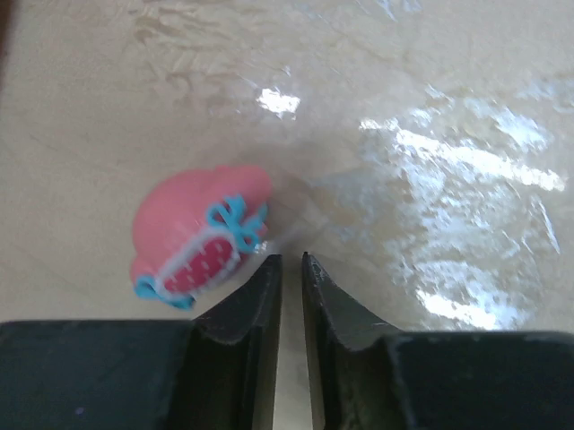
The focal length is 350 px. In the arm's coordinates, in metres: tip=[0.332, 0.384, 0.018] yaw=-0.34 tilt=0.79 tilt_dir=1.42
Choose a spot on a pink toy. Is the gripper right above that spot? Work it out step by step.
Pink toy: pixel (200, 221)
Where the gripper would land: (292, 260)
Error right in the image ≈ -0.017 m
Error up in the image ≈ 0.022 m
Image right, in the arm's axes = (cos(yaw), sin(yaw)) = (cos(-0.34), sin(-0.34)) = (0.943, -0.333)
Image up, in the arm's axes = (-sin(yaw), cos(yaw)) = (0.333, 0.943)
Move = error right · image right + error up · image up = -0.017 · (0.943, -0.333) + 0.022 · (0.333, 0.943) = (-0.009, 0.026) m
Target = tip + move = (0.332, 0.384) + (-0.009, 0.026) = (0.323, 0.410) m
Distance to move = √((-0.009)² + 0.026²) = 0.028 m
Lined up (within 0.02 m)? 0.028 ≥ 0.02, so no
